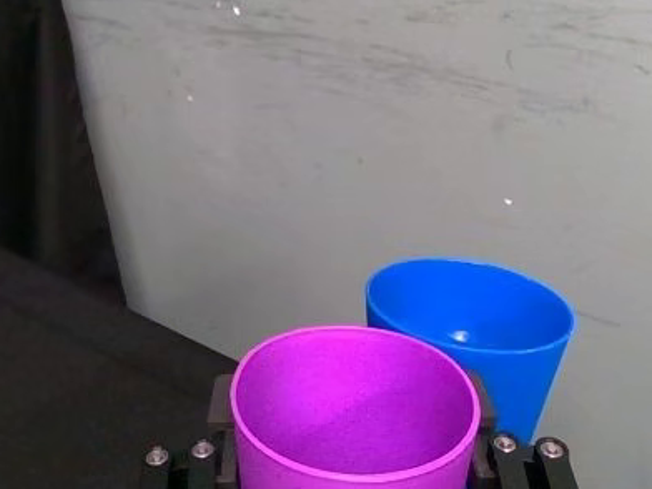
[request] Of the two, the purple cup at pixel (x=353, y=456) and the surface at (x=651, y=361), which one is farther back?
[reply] It's the surface at (x=651, y=361).
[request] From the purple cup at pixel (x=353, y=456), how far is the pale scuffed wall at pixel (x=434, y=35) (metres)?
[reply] Around 0.471 metres, point to point.
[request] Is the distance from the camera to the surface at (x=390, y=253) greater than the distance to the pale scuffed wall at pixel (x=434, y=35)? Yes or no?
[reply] yes
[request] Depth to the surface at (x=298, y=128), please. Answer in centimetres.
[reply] Roughly 70.4 centimetres from the viewpoint.
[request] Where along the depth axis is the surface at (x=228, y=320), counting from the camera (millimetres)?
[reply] The surface at (x=228, y=320) sits about 921 millimetres away.
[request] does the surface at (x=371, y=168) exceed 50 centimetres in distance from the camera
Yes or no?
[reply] yes
